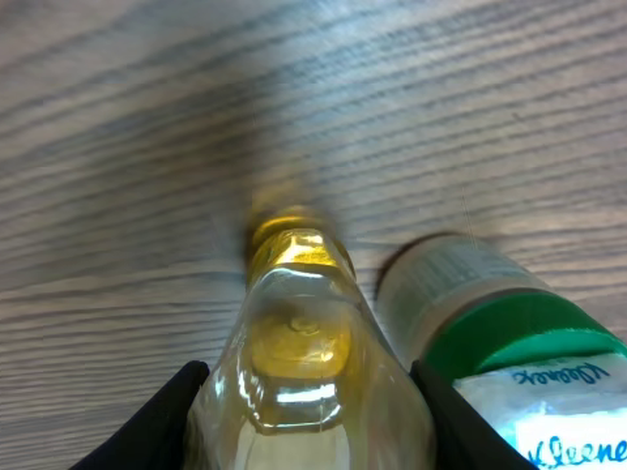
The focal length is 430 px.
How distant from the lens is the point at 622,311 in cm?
22.9

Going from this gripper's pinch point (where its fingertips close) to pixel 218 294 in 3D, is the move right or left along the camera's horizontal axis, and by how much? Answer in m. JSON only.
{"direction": "left", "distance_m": 0.040}

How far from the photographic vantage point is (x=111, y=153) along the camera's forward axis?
0.174 metres

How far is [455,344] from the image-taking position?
5.36 inches

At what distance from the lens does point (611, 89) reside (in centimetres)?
18.9

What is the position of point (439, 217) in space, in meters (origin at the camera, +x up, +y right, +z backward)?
(0.008, 0.058, -0.199)

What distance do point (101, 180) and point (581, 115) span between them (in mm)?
211

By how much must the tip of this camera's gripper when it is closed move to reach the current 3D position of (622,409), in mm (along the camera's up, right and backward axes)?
(-9, 81, -11)

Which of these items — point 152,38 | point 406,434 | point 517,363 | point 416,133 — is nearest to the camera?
point 406,434

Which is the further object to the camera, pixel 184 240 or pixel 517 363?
pixel 184 240

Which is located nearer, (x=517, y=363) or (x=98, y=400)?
(x=517, y=363)

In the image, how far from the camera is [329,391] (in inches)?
3.09

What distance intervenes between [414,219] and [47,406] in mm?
207

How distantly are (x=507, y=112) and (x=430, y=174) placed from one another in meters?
0.041

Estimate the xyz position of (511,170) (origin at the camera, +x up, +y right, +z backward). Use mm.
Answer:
(29, 89, -196)

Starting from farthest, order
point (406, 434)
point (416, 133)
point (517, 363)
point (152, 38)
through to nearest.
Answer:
1. point (416, 133)
2. point (152, 38)
3. point (517, 363)
4. point (406, 434)

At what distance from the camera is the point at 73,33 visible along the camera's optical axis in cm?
15.8

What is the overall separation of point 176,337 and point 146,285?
0.031m

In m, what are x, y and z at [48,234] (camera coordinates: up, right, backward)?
(0.000, -0.117, -0.182)

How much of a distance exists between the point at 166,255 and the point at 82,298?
4.6 centimetres

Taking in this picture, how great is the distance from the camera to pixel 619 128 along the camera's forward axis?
19.5 cm

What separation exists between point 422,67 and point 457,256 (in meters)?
0.080

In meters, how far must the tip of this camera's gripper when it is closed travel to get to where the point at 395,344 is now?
0.099

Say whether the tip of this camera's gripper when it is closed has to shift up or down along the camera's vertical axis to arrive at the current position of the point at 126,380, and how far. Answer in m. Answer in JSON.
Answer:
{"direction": "down", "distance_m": 0.040}

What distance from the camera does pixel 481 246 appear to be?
0.196 m

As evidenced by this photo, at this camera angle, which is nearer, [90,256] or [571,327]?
[571,327]

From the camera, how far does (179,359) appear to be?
210 millimetres
